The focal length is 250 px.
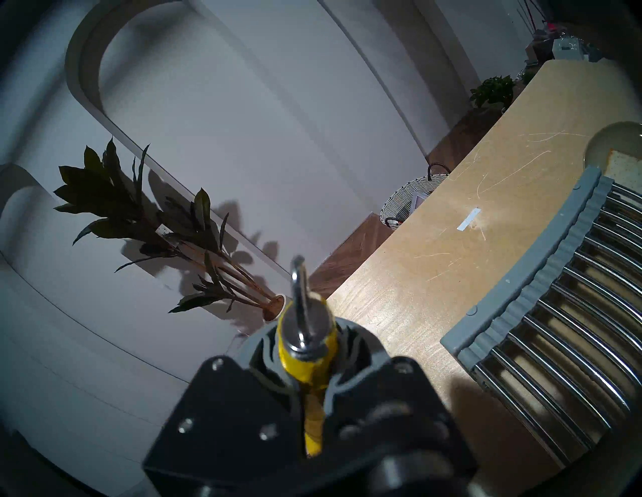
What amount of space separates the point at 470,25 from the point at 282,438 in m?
2.459

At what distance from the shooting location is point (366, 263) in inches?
16.83

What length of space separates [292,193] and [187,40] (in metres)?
1.102

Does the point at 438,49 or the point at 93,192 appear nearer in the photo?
the point at 93,192

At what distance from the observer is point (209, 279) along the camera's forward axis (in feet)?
4.849

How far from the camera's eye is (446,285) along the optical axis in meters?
0.300

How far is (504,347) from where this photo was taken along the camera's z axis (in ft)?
0.501

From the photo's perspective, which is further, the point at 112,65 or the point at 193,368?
the point at 193,368

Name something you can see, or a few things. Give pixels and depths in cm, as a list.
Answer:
- knife [310, 350]: 7.9 cm

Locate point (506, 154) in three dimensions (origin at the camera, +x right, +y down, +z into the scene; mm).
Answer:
(314, -152, 354)

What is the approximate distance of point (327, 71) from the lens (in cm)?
128.6

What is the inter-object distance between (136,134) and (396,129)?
1596mm

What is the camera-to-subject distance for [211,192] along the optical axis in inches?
58.85

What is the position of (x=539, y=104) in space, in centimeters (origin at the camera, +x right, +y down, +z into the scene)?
(42.1, -26.9, 35.9)

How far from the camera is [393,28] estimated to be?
145.9cm

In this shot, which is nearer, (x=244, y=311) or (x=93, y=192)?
(x=93, y=192)

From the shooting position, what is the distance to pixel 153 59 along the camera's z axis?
112.4cm

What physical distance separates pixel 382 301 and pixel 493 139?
356mm
